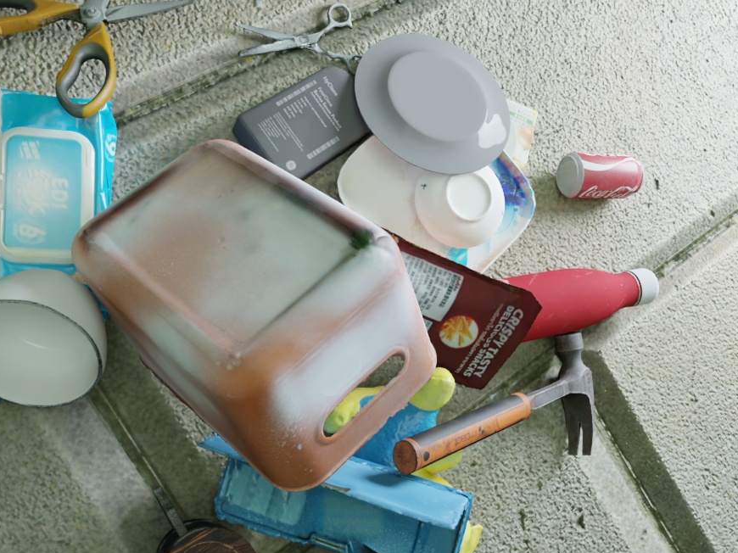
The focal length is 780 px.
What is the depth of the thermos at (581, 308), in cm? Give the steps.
Edge pixels: (505, 280), (658, 290)
True size across the view ≈ 17.4 cm
Size in pixels = √((658 − 505)² + (290 − 280)²) = 153 px
Depth = focal length × true size / size in pixels = 780 × 17.4 / 153 = 88.7 cm
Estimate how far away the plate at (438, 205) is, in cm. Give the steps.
Edge pixels: (350, 155), (524, 230)
True size across the view ≈ 20.5 cm
Size in pixels = √((524 − 350)² + (230 − 155)²) = 189 px
Depth = focal length × true size / size in pixels = 780 × 20.5 / 189 = 84.6 cm
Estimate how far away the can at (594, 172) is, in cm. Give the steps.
Edge pixels: (556, 174), (642, 180)
True size across the view ≈ 10.5 cm
Size in pixels = √((642 − 556)² + (180 − 174)²) = 86 px
Depth = focal length × true size / size in pixels = 780 × 10.5 / 86 = 95.2 cm
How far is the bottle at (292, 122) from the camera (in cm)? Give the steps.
Edge pixels: (238, 143), (353, 79)
True size across the view ≈ 13.8 cm
Size in pixels = √((353 − 238)² + (143 − 79)²) = 132 px
Depth = focal length × true size / size in pixels = 780 × 13.8 / 132 = 81.5 cm
